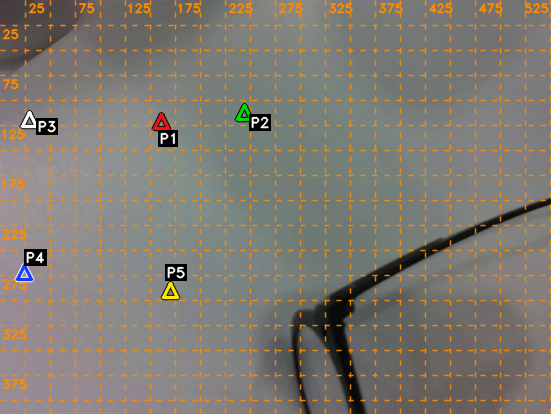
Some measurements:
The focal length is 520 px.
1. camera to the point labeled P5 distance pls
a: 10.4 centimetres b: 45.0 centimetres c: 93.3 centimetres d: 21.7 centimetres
d: 21.7 centimetres
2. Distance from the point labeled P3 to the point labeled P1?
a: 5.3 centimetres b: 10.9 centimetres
a: 5.3 centimetres
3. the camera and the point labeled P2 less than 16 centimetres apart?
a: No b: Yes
a: No
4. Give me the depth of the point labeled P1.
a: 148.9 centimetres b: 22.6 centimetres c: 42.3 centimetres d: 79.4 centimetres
b: 22.6 centimetres
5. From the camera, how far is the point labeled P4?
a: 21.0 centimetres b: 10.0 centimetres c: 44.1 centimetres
a: 21.0 centimetres
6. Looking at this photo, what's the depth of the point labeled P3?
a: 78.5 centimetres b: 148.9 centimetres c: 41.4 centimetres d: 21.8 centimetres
d: 21.8 centimetres
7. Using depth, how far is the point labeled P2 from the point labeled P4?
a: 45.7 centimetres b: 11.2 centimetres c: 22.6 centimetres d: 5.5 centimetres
b: 11.2 centimetres
